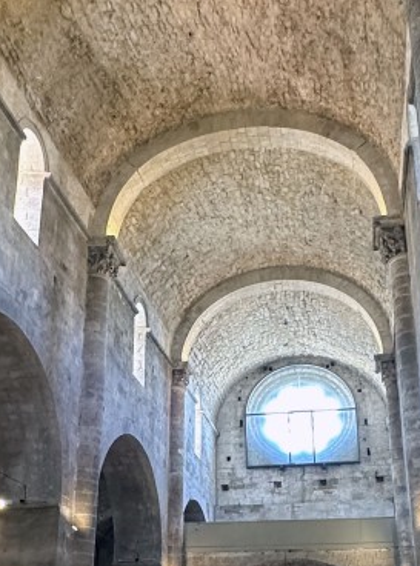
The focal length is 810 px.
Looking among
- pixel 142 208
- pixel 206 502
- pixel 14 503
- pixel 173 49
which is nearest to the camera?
pixel 14 503

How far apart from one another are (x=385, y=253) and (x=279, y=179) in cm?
484

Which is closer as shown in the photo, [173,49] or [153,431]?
[173,49]

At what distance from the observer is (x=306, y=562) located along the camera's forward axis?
73.4 feet

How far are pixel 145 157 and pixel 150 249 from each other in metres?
3.28

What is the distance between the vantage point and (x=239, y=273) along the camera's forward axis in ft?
78.6

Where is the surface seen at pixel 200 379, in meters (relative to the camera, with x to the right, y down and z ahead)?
(-0.33, 3.32, 27.51)

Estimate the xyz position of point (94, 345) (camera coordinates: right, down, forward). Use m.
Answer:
(-2.30, 1.25, 15.87)

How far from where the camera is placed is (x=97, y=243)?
16559 mm

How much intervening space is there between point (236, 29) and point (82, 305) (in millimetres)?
5908

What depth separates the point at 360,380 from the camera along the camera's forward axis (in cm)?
3110

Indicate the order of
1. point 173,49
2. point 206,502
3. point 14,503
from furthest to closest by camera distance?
1. point 206,502
2. point 173,49
3. point 14,503

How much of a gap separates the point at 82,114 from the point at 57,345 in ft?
15.2

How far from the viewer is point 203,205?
20.5 meters

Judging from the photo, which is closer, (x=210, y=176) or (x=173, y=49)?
(x=173, y=49)

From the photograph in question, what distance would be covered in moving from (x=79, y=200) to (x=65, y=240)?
127cm

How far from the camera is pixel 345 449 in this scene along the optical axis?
1190 inches

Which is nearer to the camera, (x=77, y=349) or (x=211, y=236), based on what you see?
(x=77, y=349)

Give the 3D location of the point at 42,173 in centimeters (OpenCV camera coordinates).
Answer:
(-303, -196, 1465)

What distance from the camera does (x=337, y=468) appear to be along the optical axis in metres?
30.0

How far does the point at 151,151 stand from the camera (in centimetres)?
1766

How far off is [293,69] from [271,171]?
388 cm

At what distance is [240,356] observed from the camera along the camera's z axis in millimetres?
29971
